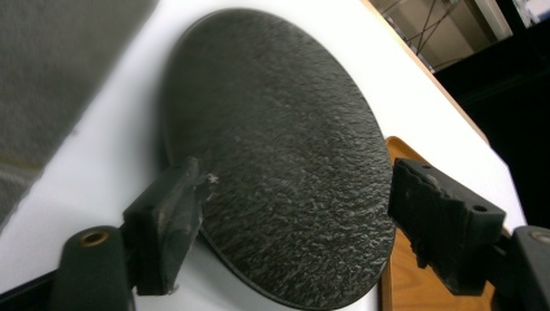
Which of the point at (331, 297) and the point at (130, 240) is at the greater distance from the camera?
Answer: point at (331, 297)
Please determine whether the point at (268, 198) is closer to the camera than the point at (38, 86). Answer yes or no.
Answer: Yes.
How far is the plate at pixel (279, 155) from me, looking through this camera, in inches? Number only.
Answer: 7.6
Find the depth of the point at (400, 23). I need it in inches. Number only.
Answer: 57.7
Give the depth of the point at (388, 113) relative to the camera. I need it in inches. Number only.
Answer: 15.2
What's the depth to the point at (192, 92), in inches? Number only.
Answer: 6.1
